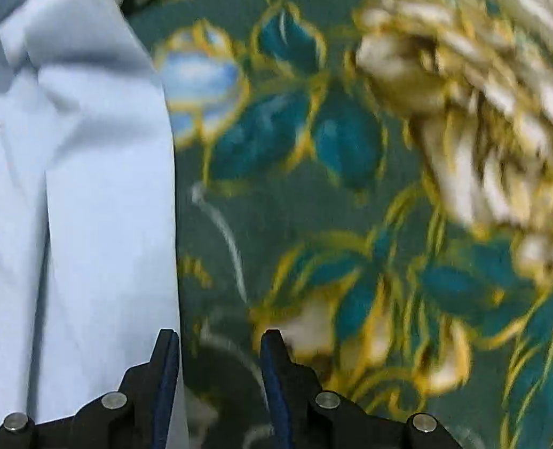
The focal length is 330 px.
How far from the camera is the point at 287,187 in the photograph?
14.7 centimetres

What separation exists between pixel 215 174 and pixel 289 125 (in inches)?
1.70

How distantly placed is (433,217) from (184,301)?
0.395 ft

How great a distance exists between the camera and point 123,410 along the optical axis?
63 millimetres

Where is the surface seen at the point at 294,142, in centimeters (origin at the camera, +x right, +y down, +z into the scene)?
(0.9, -3.9, 15.2)

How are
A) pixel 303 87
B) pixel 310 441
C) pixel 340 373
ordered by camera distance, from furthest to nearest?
1. pixel 303 87
2. pixel 340 373
3. pixel 310 441

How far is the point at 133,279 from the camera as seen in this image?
0.458 feet

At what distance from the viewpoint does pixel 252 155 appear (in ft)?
0.498

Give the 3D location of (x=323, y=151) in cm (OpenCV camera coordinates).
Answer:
(2.2, -3.4, 15.0)

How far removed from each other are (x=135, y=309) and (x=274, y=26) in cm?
17.4

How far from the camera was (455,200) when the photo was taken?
0.458 feet

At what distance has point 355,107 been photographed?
154 millimetres

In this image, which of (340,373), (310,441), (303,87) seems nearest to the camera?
(310,441)

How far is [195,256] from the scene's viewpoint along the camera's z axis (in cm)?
14.4

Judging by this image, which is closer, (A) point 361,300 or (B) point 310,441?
(B) point 310,441

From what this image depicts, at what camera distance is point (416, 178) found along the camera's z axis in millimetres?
144

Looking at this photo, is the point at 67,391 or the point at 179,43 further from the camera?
the point at 179,43

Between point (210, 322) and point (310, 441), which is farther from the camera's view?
point (210, 322)

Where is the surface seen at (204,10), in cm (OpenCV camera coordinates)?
(-4.0, -14.0, 17.6)

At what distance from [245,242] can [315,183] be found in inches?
1.62

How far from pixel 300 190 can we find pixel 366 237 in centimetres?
3.6

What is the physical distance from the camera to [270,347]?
0.332 ft

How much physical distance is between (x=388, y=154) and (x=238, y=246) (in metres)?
0.083
